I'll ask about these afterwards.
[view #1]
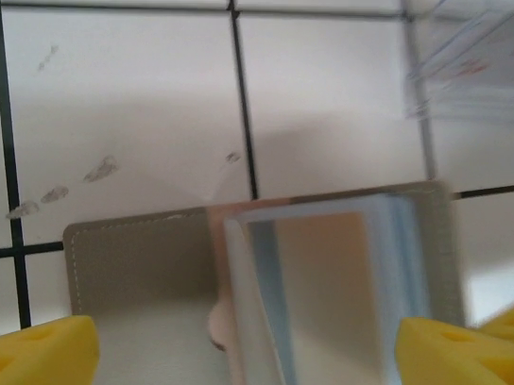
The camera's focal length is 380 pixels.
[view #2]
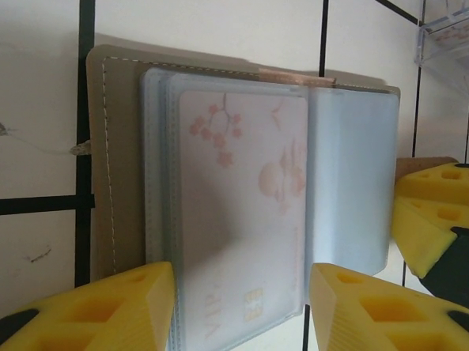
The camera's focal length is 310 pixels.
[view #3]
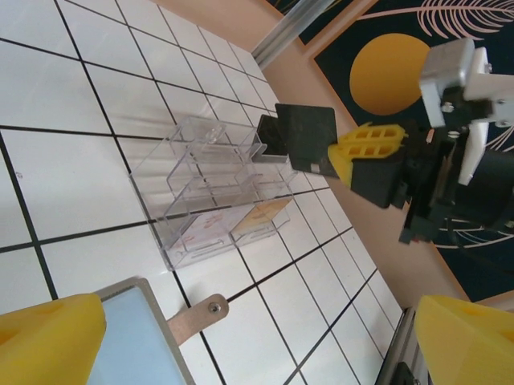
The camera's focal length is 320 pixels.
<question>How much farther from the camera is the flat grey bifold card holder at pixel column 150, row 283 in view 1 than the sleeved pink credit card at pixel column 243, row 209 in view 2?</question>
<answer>51 millimeters.</answer>
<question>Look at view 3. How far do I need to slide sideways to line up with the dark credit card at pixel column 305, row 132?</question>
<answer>44 millimeters to the right.</answer>
